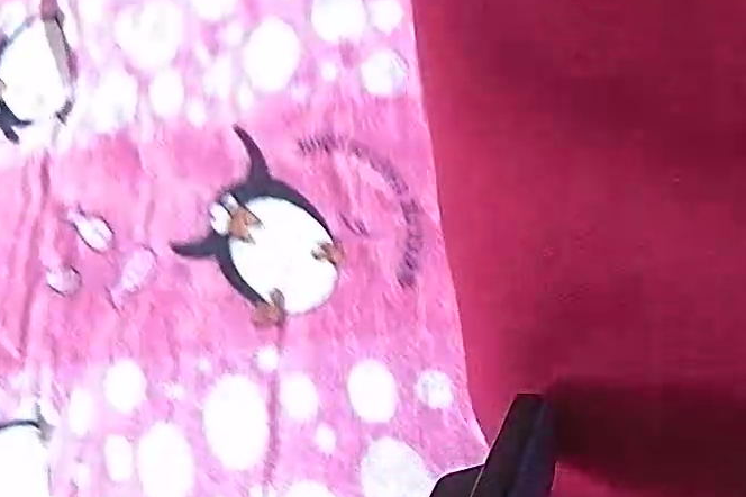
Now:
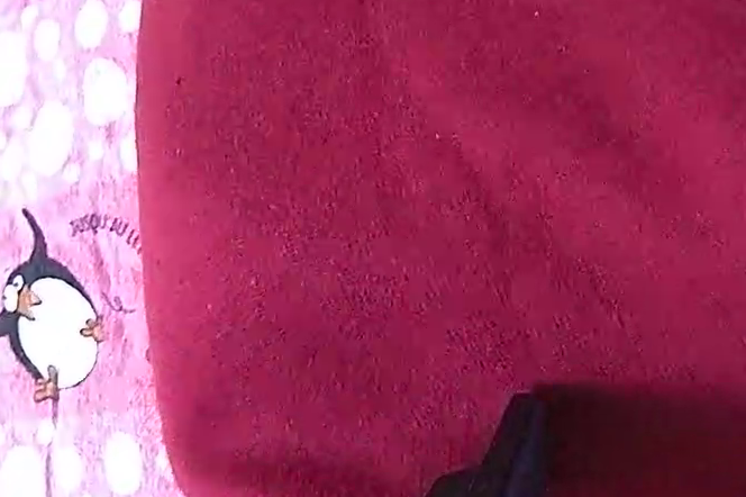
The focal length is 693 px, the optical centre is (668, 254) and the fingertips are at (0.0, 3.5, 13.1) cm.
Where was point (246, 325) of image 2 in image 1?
[563, 250]
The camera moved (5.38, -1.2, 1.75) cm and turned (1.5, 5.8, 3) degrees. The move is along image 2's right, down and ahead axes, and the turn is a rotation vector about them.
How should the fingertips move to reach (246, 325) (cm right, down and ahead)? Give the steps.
Match in image 1: (563, 250)
Lens distortion: too large to triangulate
Depth by eye ~ 11.1 cm
Right of the camera ~ -7.8 cm
Down from the camera ~ 1.3 cm
Offset = (right, down, depth) - fingertips = (-7.8, 1.3, 11.1) - (0.0, 3.5, 13.1) = (-7.8, -2.2, -2.0) cm
Between the fingers? no
